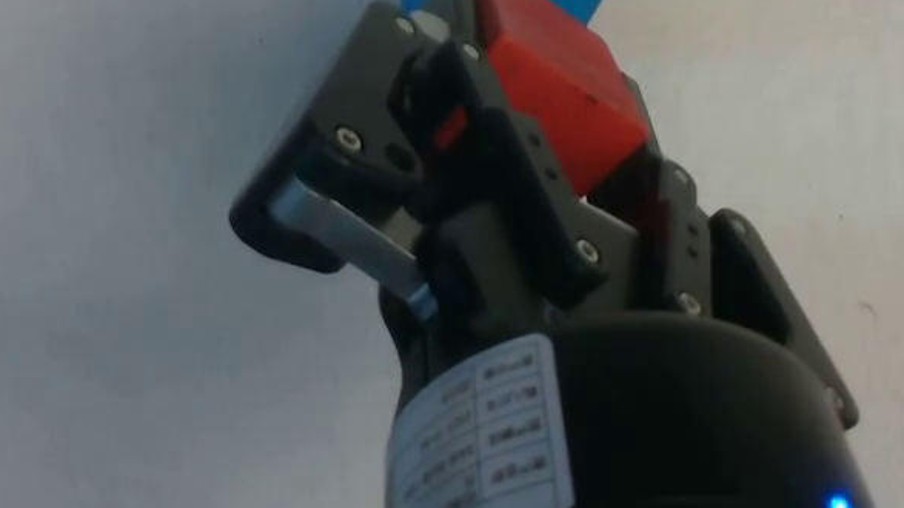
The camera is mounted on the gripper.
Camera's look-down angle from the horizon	50 degrees
